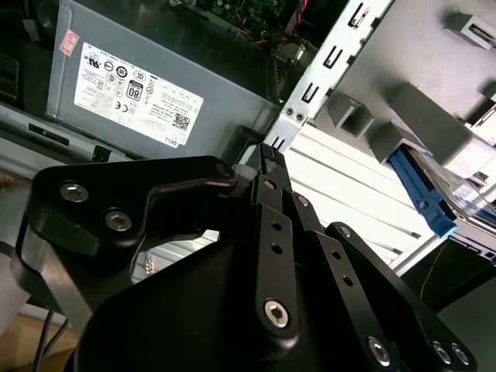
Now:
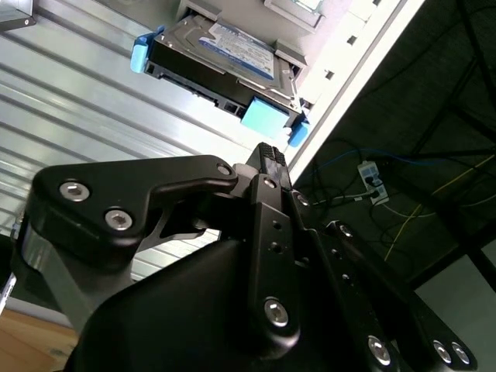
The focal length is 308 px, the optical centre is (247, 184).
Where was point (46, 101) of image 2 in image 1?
hidden
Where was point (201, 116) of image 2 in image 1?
[364, 205]
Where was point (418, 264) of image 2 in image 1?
[450, 281]
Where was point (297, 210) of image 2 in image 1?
on the gripper
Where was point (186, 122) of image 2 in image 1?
[349, 208]
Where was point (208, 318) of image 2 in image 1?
on the gripper
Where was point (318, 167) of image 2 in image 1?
hidden
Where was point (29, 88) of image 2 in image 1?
hidden
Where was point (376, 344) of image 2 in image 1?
on the gripper
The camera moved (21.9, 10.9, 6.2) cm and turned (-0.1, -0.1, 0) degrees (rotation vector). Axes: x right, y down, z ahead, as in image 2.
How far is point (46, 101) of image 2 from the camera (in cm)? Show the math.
In image 1: hidden, so can't triangulate
Depth by eye ≈ 36.5 cm
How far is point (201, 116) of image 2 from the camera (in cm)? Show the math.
In image 1: (364, 205)
Lens distortion: small
Corrected for the turn = (364, 205) rotated by (0.1, 0.1, 0) degrees = (365, 204)
Disparity in x = 365 - 201 = 164 px
Pixels from centre = 365 - 247 = 118 px
Depth = (focal length * move right - pixels from centre * move ahead) / disparity = (308 * 21.9 - 118 * 6.2) / 164 = (6745.2 - 731.6) / 164 = 6013.6 / 164 = 36.7 cm
